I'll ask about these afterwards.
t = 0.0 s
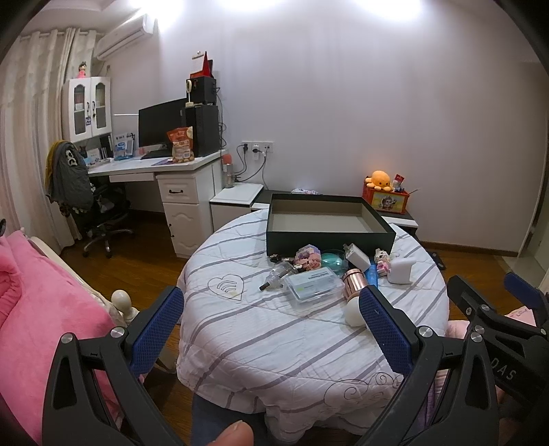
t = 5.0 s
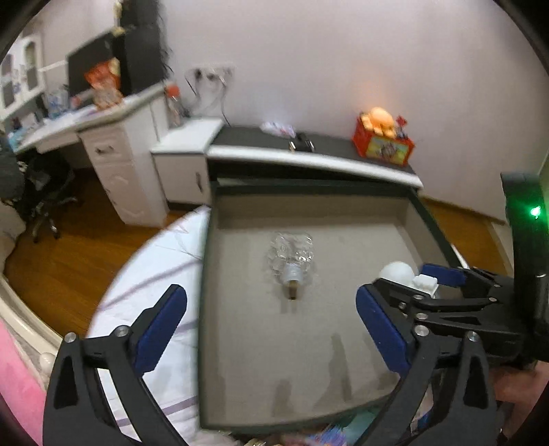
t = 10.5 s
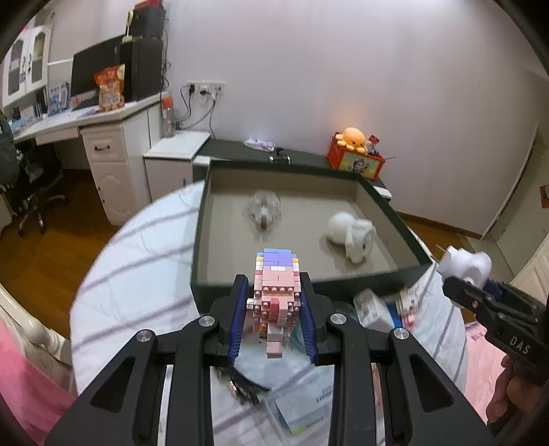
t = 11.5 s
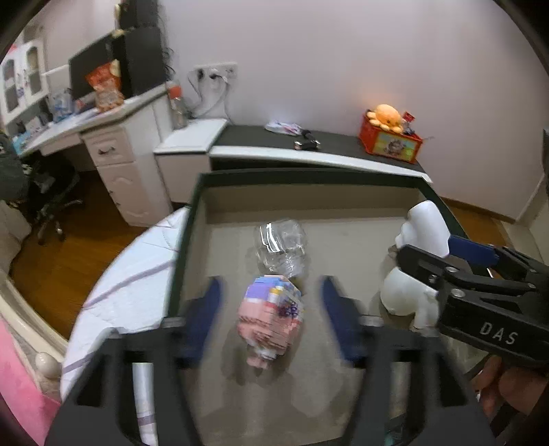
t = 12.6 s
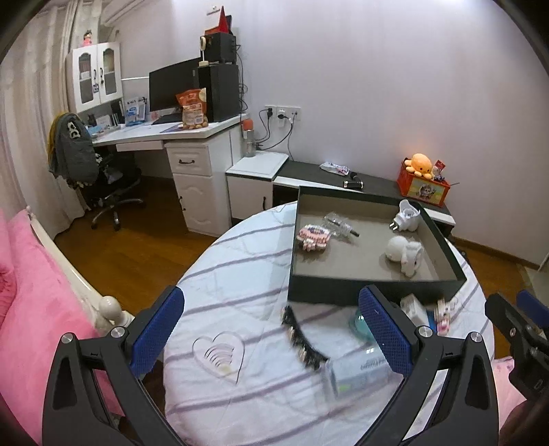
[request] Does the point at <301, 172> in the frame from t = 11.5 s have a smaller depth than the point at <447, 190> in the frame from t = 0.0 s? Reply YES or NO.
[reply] YES
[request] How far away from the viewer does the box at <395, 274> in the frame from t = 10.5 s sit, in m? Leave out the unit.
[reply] 0.19
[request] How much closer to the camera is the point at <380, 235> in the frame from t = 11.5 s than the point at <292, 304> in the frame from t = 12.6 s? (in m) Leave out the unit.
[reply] 0.05
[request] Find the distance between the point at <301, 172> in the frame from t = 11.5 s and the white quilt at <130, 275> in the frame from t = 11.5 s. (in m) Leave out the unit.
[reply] 0.21
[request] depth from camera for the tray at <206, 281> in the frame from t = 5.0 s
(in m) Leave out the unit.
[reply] 0.18
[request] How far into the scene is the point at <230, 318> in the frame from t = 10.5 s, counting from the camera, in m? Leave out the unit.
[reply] 0.08
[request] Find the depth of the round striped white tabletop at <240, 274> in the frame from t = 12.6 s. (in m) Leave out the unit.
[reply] 0.31
